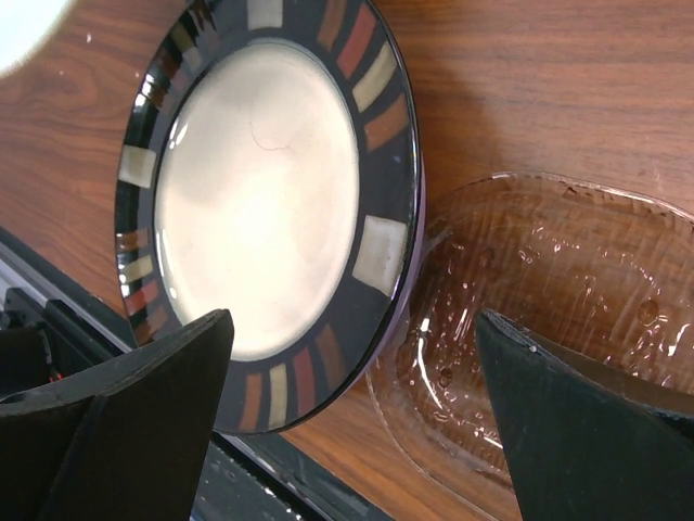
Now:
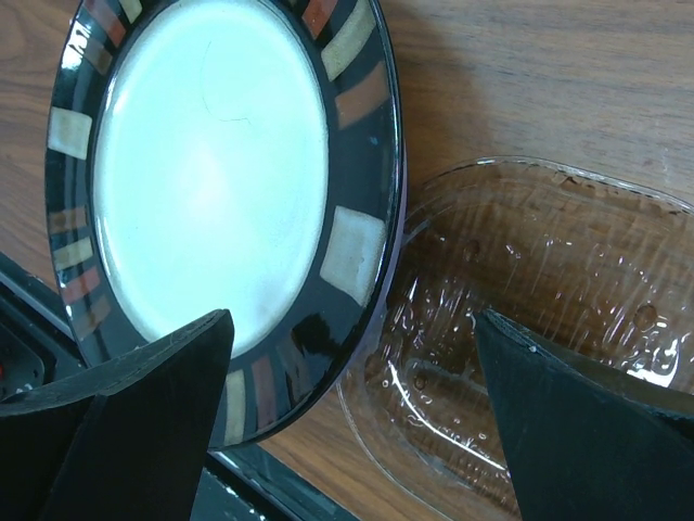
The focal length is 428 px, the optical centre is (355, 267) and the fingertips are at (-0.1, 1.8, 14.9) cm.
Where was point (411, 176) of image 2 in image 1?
[430, 189]
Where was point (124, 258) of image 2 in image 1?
[179, 273]
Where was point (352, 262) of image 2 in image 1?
[380, 261]
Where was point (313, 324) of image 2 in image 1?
[347, 317]
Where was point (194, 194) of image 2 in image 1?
[243, 214]
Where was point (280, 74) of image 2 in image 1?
[317, 109]
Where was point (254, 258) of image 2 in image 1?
[295, 266]
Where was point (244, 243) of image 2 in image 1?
[286, 254]
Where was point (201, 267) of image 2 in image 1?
[248, 277]
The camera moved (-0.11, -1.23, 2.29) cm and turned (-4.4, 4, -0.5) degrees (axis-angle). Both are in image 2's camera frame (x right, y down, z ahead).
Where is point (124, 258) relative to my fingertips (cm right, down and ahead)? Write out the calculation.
Same point in image 1: (179, 273)
Lens distortion: small
With the camera's turn undone = (179, 273) rotated by (4.4, -4, 0.5) degrees = (143, 238)
Shift in y = 238 − 258 = -20 px
Pixels from centre = 238 − 267 = -29 px
Depth = (focal length × move down − pixels from centre × move ahead) ÷ shift = (428 × (-1.23) − (-29) × 2.29) ÷ (-20) = (-526.44 − (-66.41)) ÷ (-20) = -460.03 ÷ (-20) = 23.0 cm
Right of the camera ≈ -12.6 cm
Down from the camera ≈ -0.5 cm
Offset = (right, down, depth) − fingertips = (-12.6, -0.5, 23.0) − (-0.1, 1.8, 14.9) = (-12.5, -2.3, 8.1) cm
Between the fingers? no
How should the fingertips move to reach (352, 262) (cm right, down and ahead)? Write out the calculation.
Same point in image 1: (380, 261)
Lens distortion: small
With the camera's turn undone = (380, 261) rotated by (4.4, -4, 0.5) degrees = (350, 228)
Shift in y = 228 − 262 = -34 px
Pixels from centre = 228 − 267 = -39 px
Depth = (focal length × move down − pixels from centre × move ahead) ÷ shift = (428 × (-1.23) − (-39) × 2.29) ÷ (-34) = (-526.44 − (-89.31)) ÷ (-34) = -437.13 ÷ (-34) = 12.9 cm
Right of the camera = (x − centre x) × depth ÷ focal length = (352 − 355) × 12.9 ÷ 428 = -0.1 cm
Down from the camera = (y − centre y) × depth ÷ focal length = (262 − 267) × 12.9 ÷ 428 = -0.2 cm
Offset = (right, down, depth) − fingertips = (-0.1, -0.2, 12.9) − (-0.1, 1.8, 14.9) = (0.0, -2.0, -2.0) cm
Between the fingers? no
